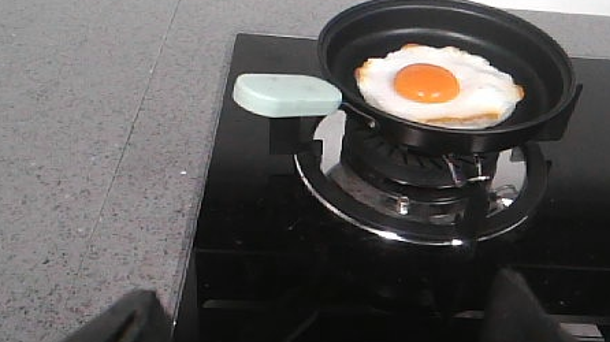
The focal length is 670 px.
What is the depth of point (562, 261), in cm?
42.0
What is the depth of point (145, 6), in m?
0.628
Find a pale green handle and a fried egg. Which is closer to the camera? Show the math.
Pale green handle: pixel (274, 96), depth ≈ 32.9 cm
Fried egg: pixel (443, 86), depth ≈ 42.2 cm
Depths: 32.9 < 42.2
Answer: pale green handle
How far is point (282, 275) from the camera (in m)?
0.392
